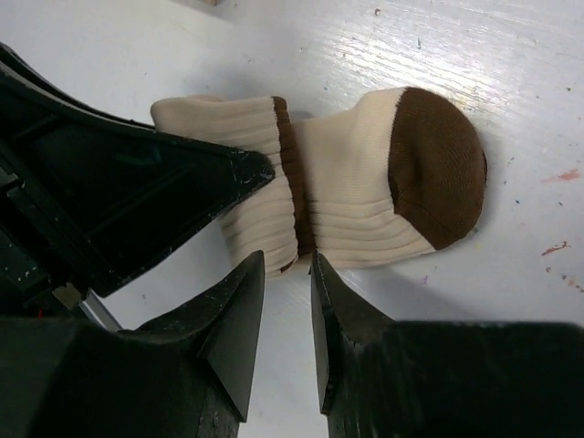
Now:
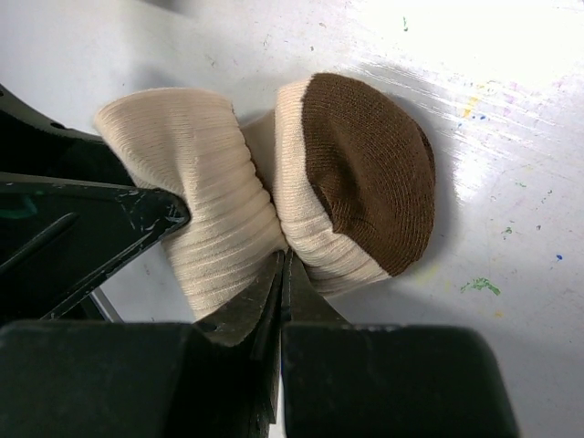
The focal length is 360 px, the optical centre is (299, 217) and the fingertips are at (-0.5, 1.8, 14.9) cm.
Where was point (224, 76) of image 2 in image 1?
[259, 71]
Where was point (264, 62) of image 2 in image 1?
[299, 63]
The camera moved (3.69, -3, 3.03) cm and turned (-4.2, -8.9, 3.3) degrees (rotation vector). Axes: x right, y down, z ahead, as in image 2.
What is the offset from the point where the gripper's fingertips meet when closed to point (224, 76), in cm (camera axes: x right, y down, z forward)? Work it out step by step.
Match in image 1: (259, 71)
Lens distortion: small
Corrected for the turn = (259, 71) rotated by (4.2, 8.9, -3.3) degrees = (305, 41)
Disparity in x = 305 - 224 = 81 px
Pixels from centre = 305 - 299 = 6 px
Depth = (focal length · move right - pixels from centre · move ahead) / disparity = (360 · 3.69 - 6 · 3.03) / 81 = (1328.4 - 18.18) / 81 = 1310.22 / 81 = 16.2 cm
Right of the camera = (x - centre x) · depth / focal length = (224 - 299) · 16.2 / 360 = -3.4 cm
Down from the camera = (y - centre y) · depth / focal length = (76 - 217) · 16.2 / 360 = -6.3 cm
Offset = (right, down, depth) - fingertips = (-3.4, -6.3, 16.2) - (-0.5, 1.8, 14.9) = (-2.9, -8.1, 1.3) cm
Between the fingers? no
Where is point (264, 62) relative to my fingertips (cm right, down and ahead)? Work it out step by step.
Match in image 1: (299, 63)
Lens distortion: small
Corrected for the turn = (299, 63) rotated by (4.2, 8.9, -3.3) degrees = (346, 27)
Disparity in x = 346 - 264 = 82 px
Pixels from centre = 346 - 299 = 47 px
Depth = (focal length · move right - pixels from centre · move ahead) / disparity = (360 · 3.69 - 47 · 3.03) / 82 = (1328.4 - 142.41) / 82 = 1185.99 / 82 = 14.5 cm
Right of the camera = (x - centre x) · depth / focal length = (264 - 299) · 14.5 / 360 = -1.4 cm
Down from the camera = (y - centre y) · depth / focal length = (62 - 217) · 14.5 / 360 = -6.2 cm
Offset = (right, down, depth) - fingertips = (-1.4, -6.2, 14.5) - (-0.5, 1.8, 14.9) = (-0.9, -8.0, -0.4) cm
Between the fingers? no
